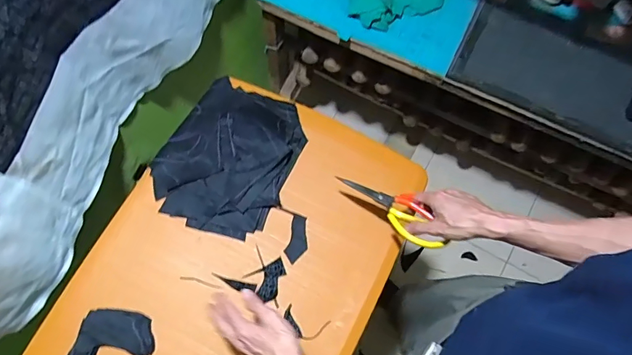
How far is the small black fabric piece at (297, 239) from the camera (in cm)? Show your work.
Opposite edges: (303, 217), (291, 264)
Real span ≈ 9.1 cm
Span in the image = √((303 - 291)² + (264 - 217)²) = 49 px
Focal length ≈ 420 px
Depth = focal length × real span / span in the image = 420 × 9.1 / 49 = 78.0 cm
